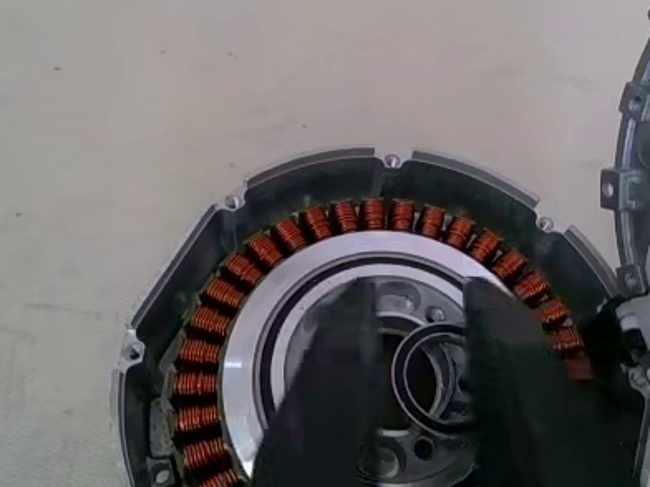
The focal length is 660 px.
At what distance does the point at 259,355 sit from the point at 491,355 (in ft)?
0.157

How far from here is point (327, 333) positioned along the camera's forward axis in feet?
0.279

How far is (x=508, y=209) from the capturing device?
133 mm

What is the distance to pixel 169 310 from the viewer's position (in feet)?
0.393

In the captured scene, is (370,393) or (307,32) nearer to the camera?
(370,393)

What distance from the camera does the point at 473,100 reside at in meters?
0.183

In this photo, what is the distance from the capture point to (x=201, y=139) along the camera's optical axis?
6.69 inches

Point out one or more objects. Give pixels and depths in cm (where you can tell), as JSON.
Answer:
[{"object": "motor housing", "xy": [242, 287], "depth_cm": 12.5}, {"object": "small metal ring", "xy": [435, 378]}]

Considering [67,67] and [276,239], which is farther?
[67,67]

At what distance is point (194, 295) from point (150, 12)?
106 millimetres

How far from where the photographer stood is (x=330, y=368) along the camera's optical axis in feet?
0.259

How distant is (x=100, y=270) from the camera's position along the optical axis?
14.9 cm

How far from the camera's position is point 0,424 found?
0.432 ft

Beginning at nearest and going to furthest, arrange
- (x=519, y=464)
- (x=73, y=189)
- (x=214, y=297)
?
(x=519, y=464), (x=214, y=297), (x=73, y=189)

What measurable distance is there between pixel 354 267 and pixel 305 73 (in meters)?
0.080

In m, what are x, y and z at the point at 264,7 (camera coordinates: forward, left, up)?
(0.197, 0.019, 0.072)

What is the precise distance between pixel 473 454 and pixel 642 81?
0.228 ft

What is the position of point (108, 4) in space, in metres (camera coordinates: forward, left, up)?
(0.193, 0.065, 0.072)
